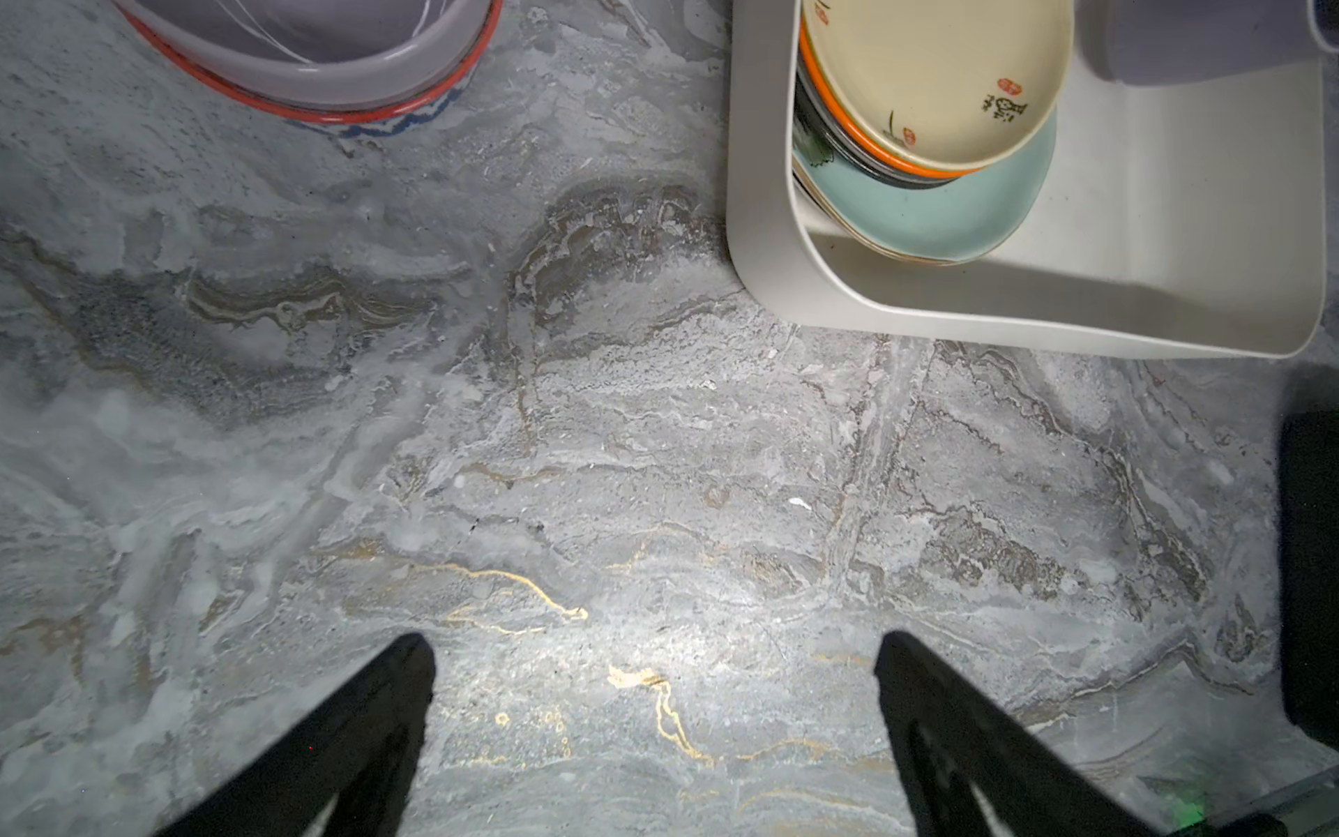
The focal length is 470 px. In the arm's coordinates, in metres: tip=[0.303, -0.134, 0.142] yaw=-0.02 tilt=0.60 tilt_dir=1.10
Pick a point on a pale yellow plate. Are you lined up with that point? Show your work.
Pale yellow plate: pixel (935, 65)
Where the gripper would land if lowered straight down: (574, 527)
Error right in the image ≈ 0.179 m
Error up in the image ≈ 0.219 m
Image right, in the arm's axes = (cos(yaw), sin(yaw)) = (cos(-0.02), sin(-0.02)) = (1.000, -0.020)
Image up, in the arm's axes = (-sin(yaw), cos(yaw)) = (0.020, 1.000)
Move = error right * image right + error up * image up = 0.179 * (1.000, -0.020) + 0.219 * (0.020, 1.000) = (0.183, 0.215) m
New position = tip + move = (0.303, -0.134) + (0.183, 0.215) = (0.486, 0.081) m
Distance to move = sqrt(0.183^2 + 0.215^2) = 0.282 m
Lined up (within 0.02 m)? 0.282 >= 0.02, so no
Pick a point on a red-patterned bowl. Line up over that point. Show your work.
Red-patterned bowl: pixel (344, 116)
Where the gripper would land if lowered straight down: (574, 527)
Error right in the image ≈ -0.082 m
Error up in the image ≈ 0.137 m
Image right, in the arm's axes = (cos(yaw), sin(yaw)) = (cos(-0.02), sin(-0.02)) = (1.000, -0.020)
Image up, in the arm's axes = (-sin(yaw), cos(yaw)) = (0.020, 1.000)
Move = error right * image right + error up * image up = -0.082 * (1.000, -0.020) + 0.137 * (0.020, 1.000) = (-0.079, 0.139) m
New position = tip + move = (0.303, -0.134) + (-0.079, 0.139) = (0.224, 0.005) m
Distance to move = sqrt((-0.079)^2 + 0.139^2) = 0.160 m
Lined up before the move (within 0.02 m)? 0.160 >= 0.02, so no
